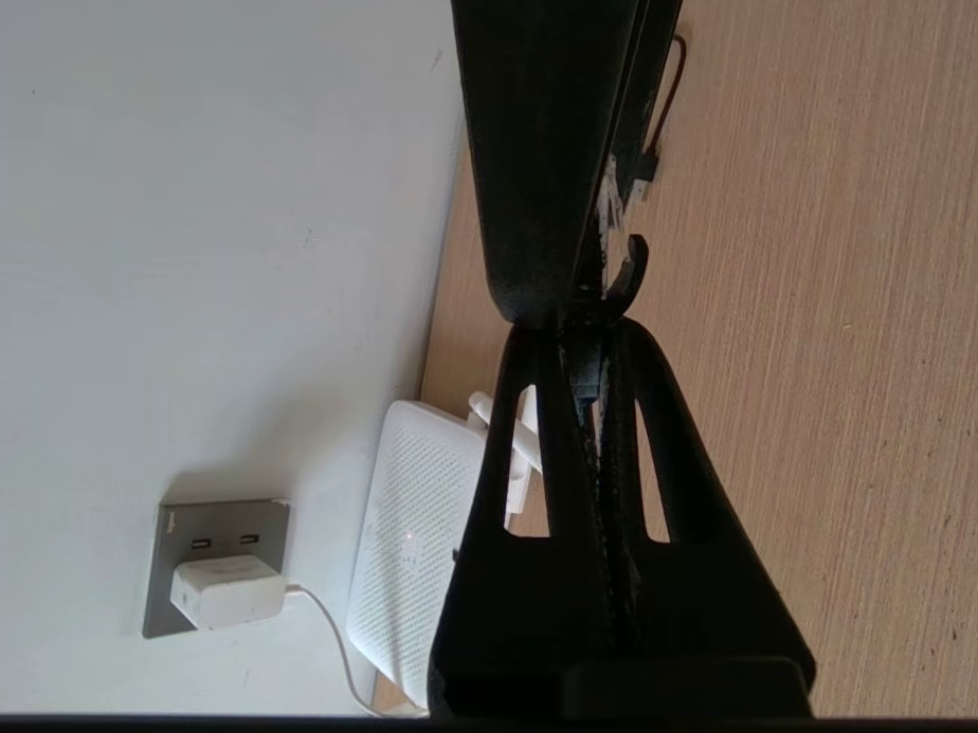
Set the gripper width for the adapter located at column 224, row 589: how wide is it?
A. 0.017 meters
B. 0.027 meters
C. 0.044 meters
C
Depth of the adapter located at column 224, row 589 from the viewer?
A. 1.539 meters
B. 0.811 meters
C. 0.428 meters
C
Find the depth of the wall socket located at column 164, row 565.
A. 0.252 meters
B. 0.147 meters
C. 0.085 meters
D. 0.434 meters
D
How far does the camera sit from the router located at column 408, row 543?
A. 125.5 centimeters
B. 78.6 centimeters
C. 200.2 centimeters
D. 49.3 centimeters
D
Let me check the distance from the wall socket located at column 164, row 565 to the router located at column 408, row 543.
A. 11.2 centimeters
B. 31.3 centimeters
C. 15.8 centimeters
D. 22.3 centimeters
C
